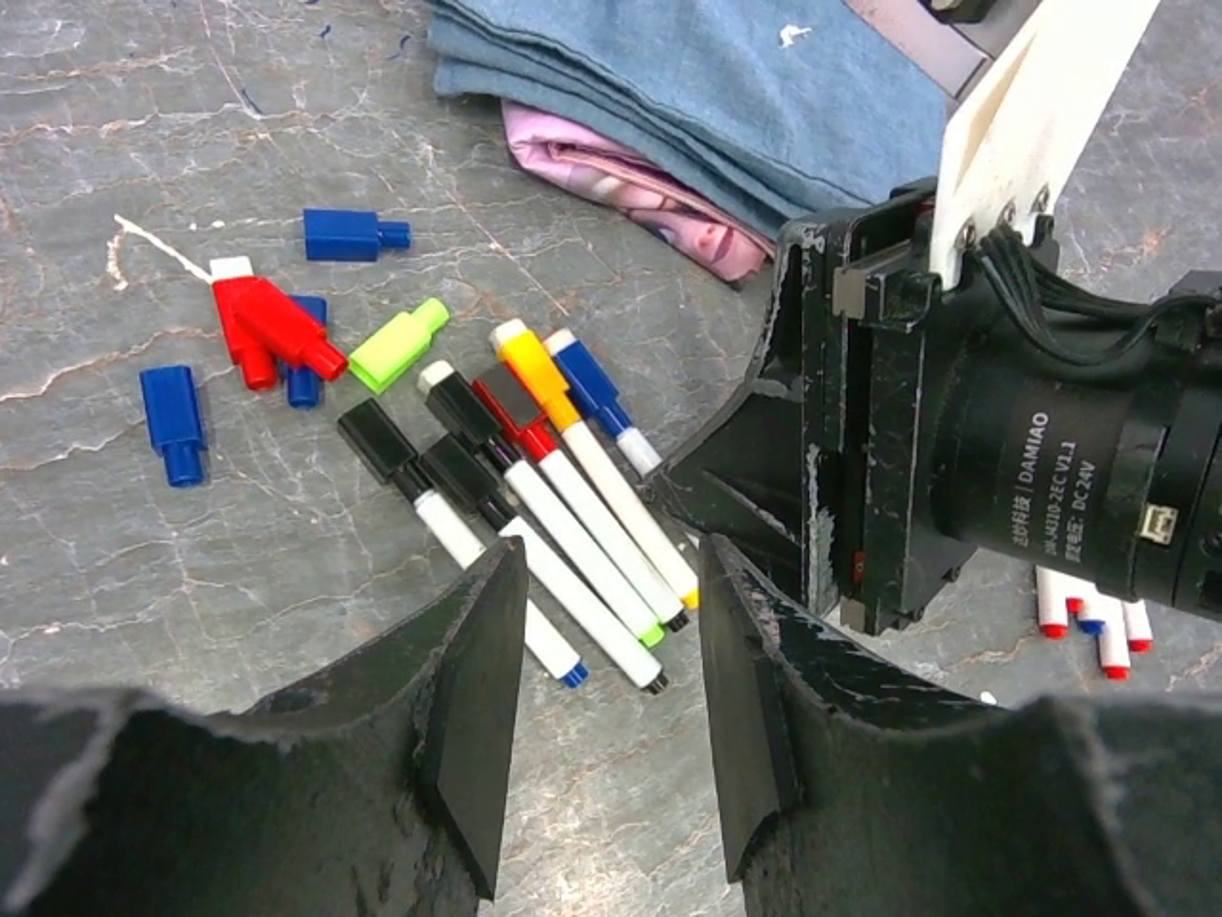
Question: I'm curious how wide the green cap located at 401,342 is. Give it in millimeters. A rough figure will do.
Answer: Just about 15 mm.

Question: How long is it, the blue cap located at 167,386, in millimeters? A rough figure will do.
Answer: Estimated 34 mm.

Question: Which is at a greater distance from the camera, the blue cloth or the white pen barrel located at 524,478?
Answer: Looks like the blue cloth.

